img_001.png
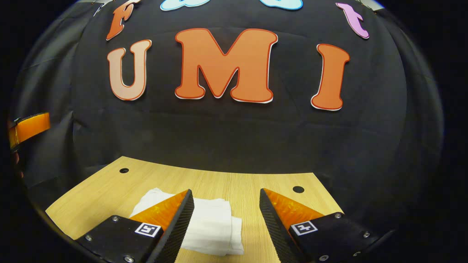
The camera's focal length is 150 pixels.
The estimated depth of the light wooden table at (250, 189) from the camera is 558 millimeters.
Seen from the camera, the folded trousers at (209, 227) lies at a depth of 307 millimeters.
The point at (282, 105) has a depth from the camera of 507 millimeters.
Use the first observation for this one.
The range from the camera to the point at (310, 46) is 407 millimeters.
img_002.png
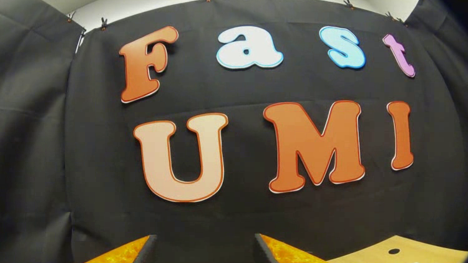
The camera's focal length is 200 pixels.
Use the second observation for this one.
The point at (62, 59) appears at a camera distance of 589 millimeters.
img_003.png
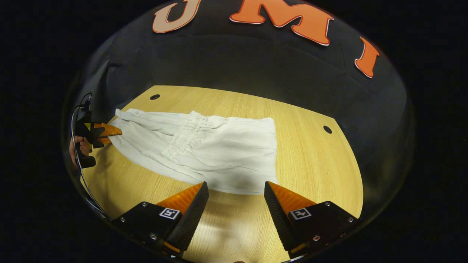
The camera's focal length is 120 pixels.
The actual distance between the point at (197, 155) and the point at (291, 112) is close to 455 millimeters.
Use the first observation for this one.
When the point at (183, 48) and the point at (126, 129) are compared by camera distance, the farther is the point at (126, 129).
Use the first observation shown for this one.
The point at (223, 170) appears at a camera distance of 657 millimeters.
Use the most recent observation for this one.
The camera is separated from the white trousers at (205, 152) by 245 millimeters.
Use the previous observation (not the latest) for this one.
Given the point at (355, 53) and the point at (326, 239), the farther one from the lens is the point at (355, 53).
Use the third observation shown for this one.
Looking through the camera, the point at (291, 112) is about 495 millimeters away.
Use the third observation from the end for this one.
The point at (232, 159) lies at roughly 629 millimeters from the camera.
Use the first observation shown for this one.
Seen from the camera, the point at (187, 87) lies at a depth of 500 millimeters.
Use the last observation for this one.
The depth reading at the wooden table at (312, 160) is 306 millimeters.
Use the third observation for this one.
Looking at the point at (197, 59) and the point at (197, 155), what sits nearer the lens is the point at (197, 155).
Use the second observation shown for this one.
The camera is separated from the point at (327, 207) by 610 millimeters.
